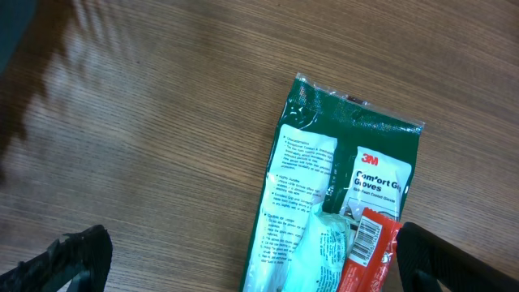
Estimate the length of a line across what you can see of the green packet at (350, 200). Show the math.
True size ≈ 12.7 cm
Edges: (264, 180), (401, 212)
Size in pixels = √((401 − 264)² + (212 − 180)²) = 141 px
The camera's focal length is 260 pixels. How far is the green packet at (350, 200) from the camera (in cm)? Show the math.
Depth = focal length × true size ÷ size in pixels = 260 × 12.7 ÷ 141 = 23.4 cm
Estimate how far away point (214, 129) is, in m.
0.231
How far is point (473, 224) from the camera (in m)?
0.262
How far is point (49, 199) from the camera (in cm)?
20.4
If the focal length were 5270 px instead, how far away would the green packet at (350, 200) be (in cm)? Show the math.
Depth = focal length × true size ÷ size in pixels = 5270 × 12.7 ÷ 141 = 474.7 cm
